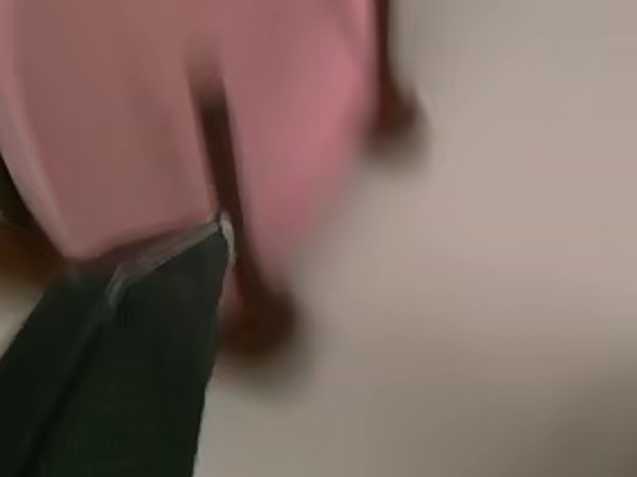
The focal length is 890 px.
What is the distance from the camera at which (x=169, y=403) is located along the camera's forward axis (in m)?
0.086

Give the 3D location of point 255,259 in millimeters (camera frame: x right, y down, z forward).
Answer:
(-16, 5, 244)

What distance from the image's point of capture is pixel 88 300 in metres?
0.076

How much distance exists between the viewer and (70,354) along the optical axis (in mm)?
70

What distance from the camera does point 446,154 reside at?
1.007 feet

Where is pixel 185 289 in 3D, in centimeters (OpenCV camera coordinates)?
(-1.3, 0.5, 9.2)

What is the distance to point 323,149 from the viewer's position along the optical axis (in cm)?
29.7

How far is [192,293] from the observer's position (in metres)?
0.094

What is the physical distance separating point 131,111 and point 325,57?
0.346 ft

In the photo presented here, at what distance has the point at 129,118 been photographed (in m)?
0.203

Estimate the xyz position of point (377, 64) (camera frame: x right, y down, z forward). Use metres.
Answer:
(0.021, -0.062, 0.311)

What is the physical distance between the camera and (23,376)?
0.070m

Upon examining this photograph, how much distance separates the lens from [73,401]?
0.223 ft
